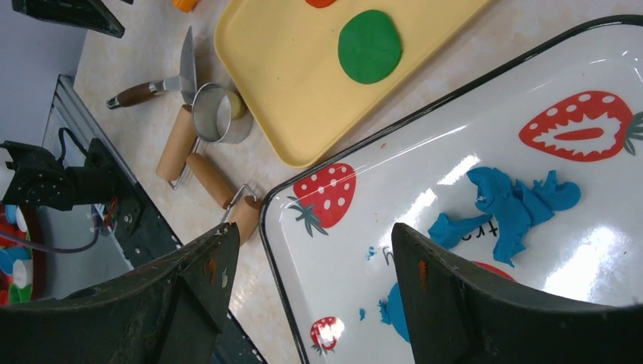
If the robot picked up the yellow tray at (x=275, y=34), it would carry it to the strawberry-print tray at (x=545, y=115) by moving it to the right in the frame.
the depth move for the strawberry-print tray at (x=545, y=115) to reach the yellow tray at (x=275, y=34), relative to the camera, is farther
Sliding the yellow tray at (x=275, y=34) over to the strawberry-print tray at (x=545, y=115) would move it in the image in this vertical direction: down.
